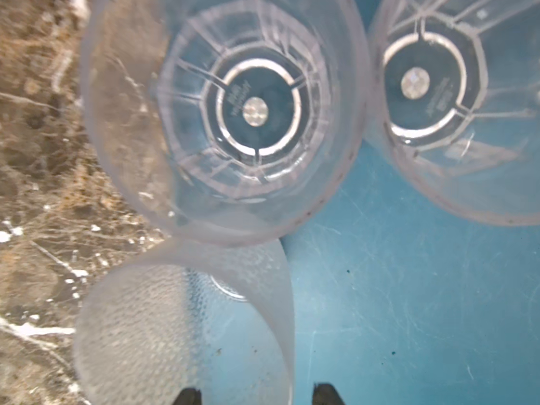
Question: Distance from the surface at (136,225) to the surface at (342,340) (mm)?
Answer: 149 mm

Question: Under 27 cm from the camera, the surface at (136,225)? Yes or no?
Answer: Yes

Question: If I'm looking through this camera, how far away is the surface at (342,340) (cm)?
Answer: 20.7 cm

